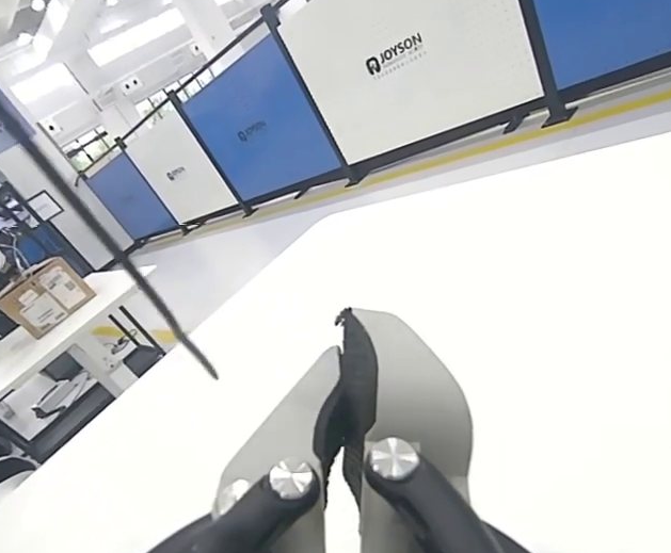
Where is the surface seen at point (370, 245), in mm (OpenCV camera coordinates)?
(45, -28, 531)

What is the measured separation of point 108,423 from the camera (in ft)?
1.61

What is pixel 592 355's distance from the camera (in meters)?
0.24

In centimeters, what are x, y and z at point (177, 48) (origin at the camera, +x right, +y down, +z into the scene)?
(-167.5, -243.7, 581.6)

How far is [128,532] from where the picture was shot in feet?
1.03

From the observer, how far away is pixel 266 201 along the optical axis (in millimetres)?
3806

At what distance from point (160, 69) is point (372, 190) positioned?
157.63 inches

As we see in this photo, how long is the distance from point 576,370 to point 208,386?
12.57 inches

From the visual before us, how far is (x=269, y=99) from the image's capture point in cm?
326.9

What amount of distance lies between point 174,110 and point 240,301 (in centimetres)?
357.2

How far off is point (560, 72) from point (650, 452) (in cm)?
242.1

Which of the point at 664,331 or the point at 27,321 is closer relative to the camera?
the point at 664,331

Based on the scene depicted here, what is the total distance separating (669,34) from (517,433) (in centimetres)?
227.9

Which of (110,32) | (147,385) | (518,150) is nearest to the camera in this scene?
(147,385)

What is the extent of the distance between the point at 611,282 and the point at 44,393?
3.06 meters

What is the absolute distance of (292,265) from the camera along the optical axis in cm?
60.8

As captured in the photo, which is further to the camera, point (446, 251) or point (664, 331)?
point (446, 251)

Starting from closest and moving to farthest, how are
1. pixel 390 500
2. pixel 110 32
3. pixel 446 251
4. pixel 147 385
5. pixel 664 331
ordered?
pixel 390 500 → pixel 664 331 → pixel 446 251 → pixel 147 385 → pixel 110 32

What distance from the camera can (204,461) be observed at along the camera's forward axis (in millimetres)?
343

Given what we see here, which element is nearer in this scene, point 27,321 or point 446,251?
point 446,251

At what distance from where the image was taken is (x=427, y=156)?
110.97 inches

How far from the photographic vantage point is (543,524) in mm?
179

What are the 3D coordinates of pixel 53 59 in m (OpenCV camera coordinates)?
(-2.852, -2.173, 5.467)
